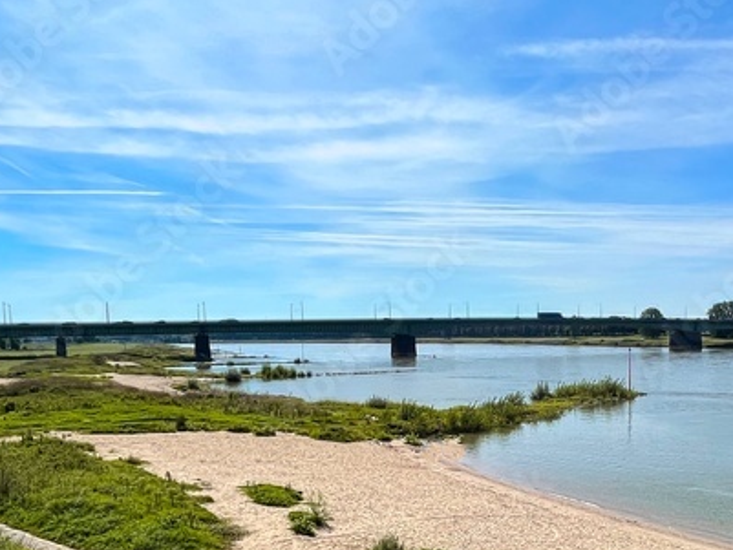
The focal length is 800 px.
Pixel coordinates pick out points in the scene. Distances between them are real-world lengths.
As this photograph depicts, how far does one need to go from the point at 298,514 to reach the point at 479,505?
7.44m

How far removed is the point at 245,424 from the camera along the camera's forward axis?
2022 inches

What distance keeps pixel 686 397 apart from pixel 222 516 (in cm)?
6142

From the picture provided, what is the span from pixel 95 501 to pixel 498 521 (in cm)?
1167

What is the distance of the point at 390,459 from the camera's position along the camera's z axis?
130 ft

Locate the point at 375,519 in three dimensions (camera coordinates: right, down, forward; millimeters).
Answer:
(328, 7636, 24301)

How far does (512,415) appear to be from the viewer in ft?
194

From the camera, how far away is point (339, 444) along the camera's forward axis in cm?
4483

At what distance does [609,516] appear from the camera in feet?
89.2

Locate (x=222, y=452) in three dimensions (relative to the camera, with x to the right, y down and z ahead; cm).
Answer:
(-661, 878, 3975)

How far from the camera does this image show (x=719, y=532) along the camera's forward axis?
2396cm

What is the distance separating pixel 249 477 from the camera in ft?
105

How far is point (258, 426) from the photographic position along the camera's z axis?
1983 inches

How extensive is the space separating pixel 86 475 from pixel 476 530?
13.2m

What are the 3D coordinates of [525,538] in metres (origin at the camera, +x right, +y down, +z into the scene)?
(4.60, 7.70, 22.07)

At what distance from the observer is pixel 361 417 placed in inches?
2282
